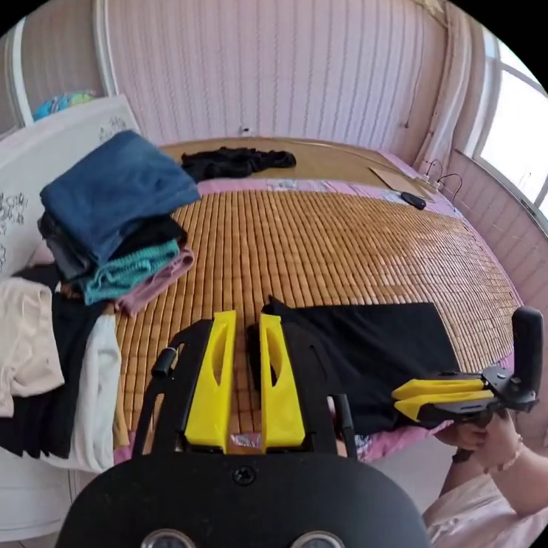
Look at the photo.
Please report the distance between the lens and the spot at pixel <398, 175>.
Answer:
1272 mm.
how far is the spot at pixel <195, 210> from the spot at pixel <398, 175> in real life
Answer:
1374 mm.
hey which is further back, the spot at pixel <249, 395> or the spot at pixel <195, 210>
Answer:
The spot at pixel <195, 210>.
